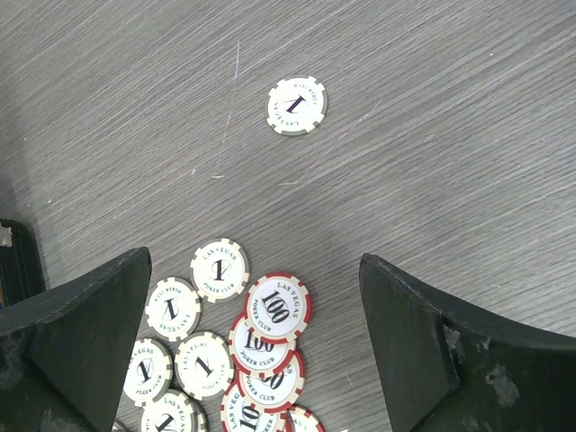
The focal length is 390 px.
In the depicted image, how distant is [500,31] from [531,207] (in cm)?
9.8

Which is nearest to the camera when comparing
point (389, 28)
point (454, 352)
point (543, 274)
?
point (454, 352)

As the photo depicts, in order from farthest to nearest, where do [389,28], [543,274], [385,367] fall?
[389,28]
[543,274]
[385,367]

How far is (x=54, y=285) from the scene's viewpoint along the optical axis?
0.893 feet

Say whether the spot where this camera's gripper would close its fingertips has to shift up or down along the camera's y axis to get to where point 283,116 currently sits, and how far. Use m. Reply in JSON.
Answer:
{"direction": "up", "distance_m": 0.079}

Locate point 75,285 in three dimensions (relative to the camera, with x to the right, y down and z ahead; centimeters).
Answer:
(-5.8, 1.9, 10.1)

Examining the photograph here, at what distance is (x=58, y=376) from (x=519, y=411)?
88 mm

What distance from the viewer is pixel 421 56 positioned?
0.229 m

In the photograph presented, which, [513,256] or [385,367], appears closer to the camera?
[385,367]

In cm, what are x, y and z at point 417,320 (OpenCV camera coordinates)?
(3.1, 2.5, 9.7)

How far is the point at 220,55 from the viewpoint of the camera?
0.265 metres

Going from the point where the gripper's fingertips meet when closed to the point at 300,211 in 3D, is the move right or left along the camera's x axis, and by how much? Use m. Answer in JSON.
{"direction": "right", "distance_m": 0.021}

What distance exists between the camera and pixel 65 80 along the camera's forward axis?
0.987ft

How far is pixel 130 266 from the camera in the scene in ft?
0.416

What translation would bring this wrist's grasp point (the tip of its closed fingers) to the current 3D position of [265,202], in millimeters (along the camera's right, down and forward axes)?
(0, -25, 91)

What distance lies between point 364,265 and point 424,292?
0.042 m

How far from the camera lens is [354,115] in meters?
0.234

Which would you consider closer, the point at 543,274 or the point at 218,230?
the point at 543,274

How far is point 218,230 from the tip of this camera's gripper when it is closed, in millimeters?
101

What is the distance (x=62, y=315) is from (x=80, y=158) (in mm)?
238

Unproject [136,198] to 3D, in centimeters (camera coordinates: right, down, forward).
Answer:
(-10.6, -1.2, 26.5)

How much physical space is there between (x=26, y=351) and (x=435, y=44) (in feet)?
0.790

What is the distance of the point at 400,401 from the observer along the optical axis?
0.108 m

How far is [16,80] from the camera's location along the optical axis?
0.317 meters

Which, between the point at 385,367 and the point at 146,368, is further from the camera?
the point at 146,368

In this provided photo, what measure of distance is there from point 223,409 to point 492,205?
183 millimetres

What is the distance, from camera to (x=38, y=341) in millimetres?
73
